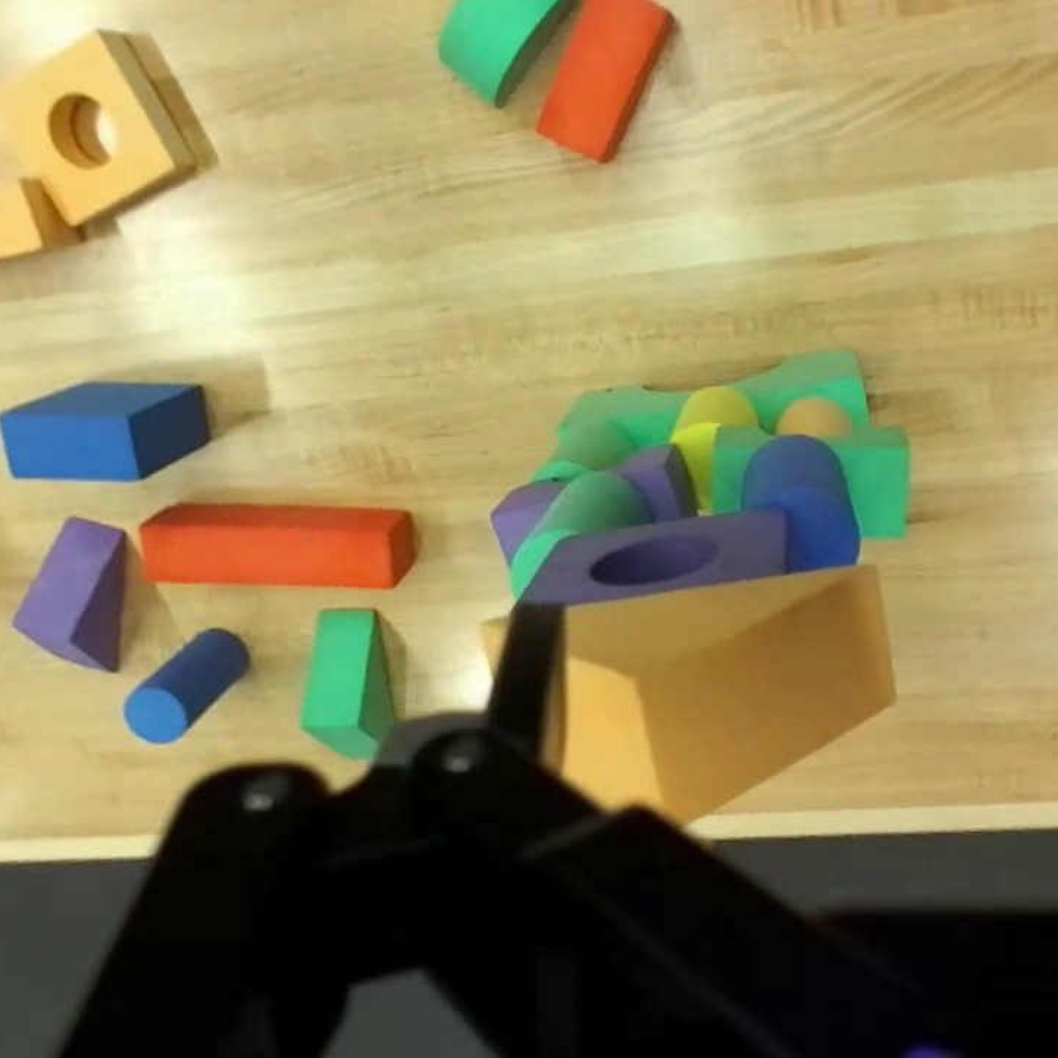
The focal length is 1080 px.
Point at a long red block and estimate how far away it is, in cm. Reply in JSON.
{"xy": [582, 134], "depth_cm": 52.2}
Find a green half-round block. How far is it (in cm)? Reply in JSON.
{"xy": [504, 41], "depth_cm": 51.2}
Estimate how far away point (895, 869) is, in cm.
189.1
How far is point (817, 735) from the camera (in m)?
0.26
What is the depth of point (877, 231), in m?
0.56
